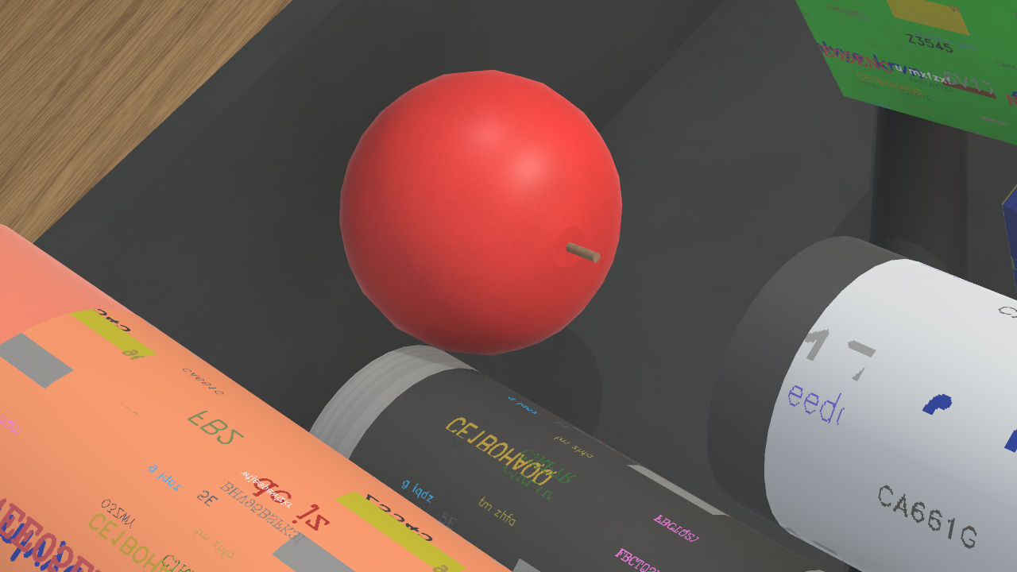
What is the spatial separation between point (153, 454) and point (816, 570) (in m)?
0.168

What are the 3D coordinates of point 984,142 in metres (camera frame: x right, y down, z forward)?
(0.141, -0.043, 0.579)

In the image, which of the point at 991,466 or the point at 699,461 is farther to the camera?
the point at 699,461

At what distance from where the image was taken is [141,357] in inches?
14.65

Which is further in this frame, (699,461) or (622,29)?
(622,29)

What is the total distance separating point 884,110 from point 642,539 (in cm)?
15.3

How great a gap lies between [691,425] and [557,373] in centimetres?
4.6

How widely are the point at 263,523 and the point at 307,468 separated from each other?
0.063 ft

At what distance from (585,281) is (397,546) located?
7.04 inches

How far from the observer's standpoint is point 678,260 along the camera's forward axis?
0.581 m

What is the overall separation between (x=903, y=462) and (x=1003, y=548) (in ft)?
0.081

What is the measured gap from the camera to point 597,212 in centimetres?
50.5

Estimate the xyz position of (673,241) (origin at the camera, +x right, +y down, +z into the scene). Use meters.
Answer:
(0.050, -0.014, 0.586)

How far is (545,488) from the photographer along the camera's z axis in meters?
0.461

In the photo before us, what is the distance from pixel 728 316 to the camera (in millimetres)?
563

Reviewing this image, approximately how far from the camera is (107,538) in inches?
13.32

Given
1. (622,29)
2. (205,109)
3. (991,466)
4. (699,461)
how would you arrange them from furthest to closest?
1. (622,29)
2. (699,461)
3. (205,109)
4. (991,466)

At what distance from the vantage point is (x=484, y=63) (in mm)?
567

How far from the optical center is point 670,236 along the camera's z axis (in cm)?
58.8

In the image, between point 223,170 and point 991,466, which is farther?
point 223,170

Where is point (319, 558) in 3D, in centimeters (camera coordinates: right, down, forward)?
(-3.3, 4.7, 33.5)

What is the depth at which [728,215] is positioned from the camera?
58.7 centimetres

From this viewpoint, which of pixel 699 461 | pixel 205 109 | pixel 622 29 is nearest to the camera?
pixel 205 109
